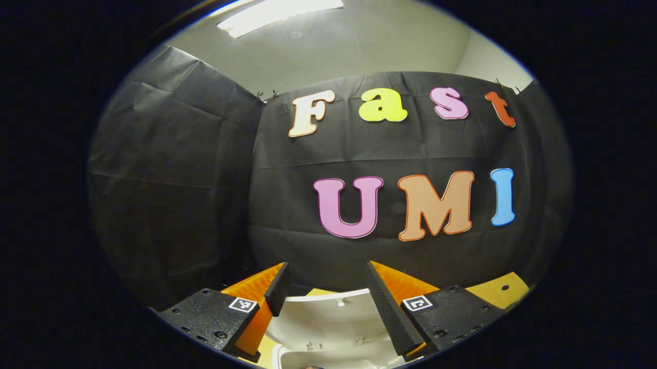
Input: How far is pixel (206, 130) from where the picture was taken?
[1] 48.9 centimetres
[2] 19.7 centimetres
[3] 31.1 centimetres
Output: [1]
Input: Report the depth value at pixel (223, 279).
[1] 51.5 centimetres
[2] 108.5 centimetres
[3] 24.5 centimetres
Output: [1]
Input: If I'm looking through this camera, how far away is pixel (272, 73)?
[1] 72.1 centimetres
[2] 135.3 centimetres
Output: [2]
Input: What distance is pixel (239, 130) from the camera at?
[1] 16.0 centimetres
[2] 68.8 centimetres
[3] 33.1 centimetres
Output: [2]
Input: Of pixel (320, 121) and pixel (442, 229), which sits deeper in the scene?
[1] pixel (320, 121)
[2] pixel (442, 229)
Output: [1]
